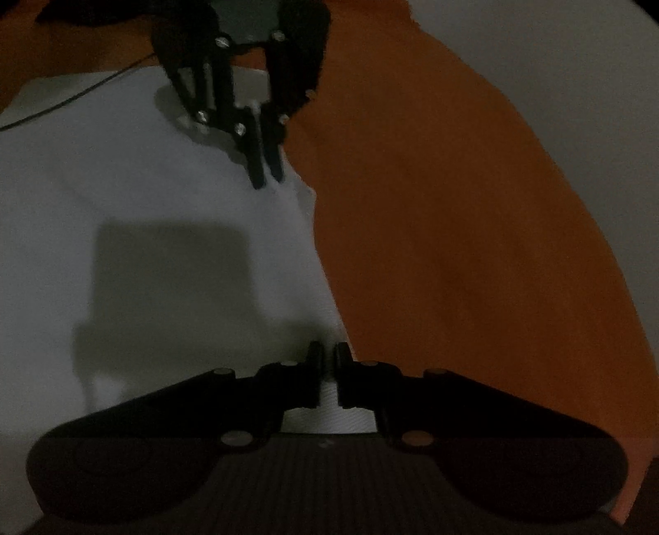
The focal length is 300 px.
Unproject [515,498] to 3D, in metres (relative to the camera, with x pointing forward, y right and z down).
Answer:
(0.034, 0.033, 0.038)

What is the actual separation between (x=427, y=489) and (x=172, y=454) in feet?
0.17

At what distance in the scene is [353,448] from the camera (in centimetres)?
5.4

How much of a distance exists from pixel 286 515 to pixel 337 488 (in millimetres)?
11

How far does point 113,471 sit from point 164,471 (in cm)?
1.1

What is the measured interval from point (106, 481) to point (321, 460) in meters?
0.04

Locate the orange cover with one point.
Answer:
[453,247]

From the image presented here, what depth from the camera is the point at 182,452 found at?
0.167 feet

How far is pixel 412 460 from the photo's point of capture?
5.1 centimetres

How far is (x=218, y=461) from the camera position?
0.164 feet

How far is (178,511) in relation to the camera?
0.03m

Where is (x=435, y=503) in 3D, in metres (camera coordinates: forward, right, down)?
(0.039, 0.019, 0.040)

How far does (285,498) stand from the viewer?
0.04 m

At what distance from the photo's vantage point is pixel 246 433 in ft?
0.20

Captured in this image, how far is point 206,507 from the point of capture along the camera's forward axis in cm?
3.7
